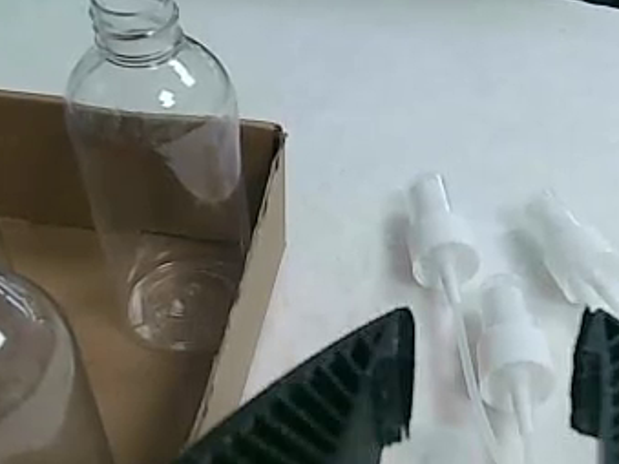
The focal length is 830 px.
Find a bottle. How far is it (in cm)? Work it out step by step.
Location: (152, 114)
Edge pixels: (82, 175), (240, 157)
Apparent size = sqrt((240 - 82)^2 + (175 - 157)^2) = 159 px
Actual size: about 4.1 cm
Distance from the camera = focal length * actual size / apparent size = 830 * 4.1 / 159 = 21.4 cm
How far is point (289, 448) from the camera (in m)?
0.104
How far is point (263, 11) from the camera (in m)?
0.428
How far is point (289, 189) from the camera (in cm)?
32.5
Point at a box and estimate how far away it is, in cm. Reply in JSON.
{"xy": [159, 397], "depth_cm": 24.7}
